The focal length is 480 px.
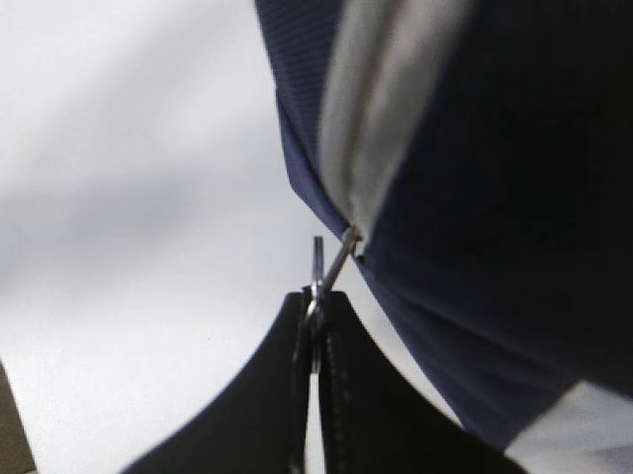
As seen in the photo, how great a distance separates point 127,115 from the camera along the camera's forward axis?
0.279m

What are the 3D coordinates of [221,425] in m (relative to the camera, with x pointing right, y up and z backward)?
(-0.013, -0.028, -0.066)

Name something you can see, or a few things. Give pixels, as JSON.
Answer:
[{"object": "grey zip tape", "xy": [372, 127]}]

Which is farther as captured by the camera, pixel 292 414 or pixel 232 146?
pixel 232 146

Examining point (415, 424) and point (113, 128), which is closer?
point (415, 424)

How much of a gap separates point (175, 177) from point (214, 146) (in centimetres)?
2.6

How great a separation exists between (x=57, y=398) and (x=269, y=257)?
0.362ft

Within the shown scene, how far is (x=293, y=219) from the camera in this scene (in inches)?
9.06

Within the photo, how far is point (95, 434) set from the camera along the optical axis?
20.6cm

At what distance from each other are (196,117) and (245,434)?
229mm

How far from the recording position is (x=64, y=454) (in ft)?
0.669

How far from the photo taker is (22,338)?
22.9 centimetres

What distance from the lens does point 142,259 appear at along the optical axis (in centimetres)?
23.5

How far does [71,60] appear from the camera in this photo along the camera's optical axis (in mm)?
311

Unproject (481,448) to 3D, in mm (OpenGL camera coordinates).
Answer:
(20, -28, -60)

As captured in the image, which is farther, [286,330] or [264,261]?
[264,261]

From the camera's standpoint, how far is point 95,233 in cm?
24.7

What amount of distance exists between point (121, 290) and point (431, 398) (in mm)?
148
